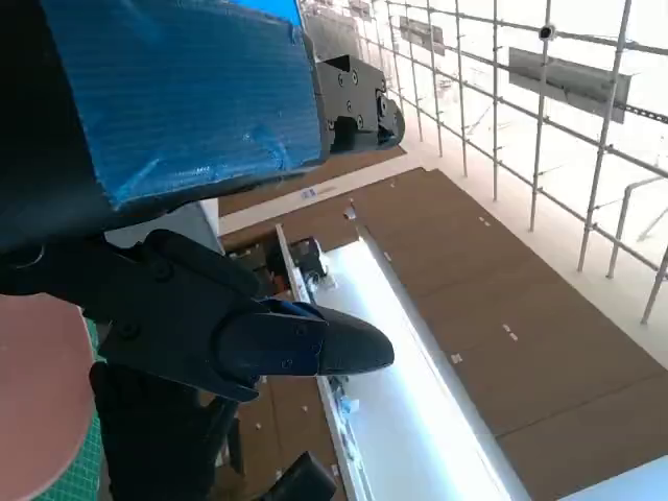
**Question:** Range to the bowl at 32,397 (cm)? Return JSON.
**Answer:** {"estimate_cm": 31.0}

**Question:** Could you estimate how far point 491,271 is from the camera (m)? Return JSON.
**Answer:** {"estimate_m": 2.662}

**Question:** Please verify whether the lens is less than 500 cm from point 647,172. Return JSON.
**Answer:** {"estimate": true}

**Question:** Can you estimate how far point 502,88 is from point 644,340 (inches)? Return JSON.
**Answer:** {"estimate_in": 83.3}

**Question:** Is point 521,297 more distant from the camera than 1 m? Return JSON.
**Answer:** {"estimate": true}

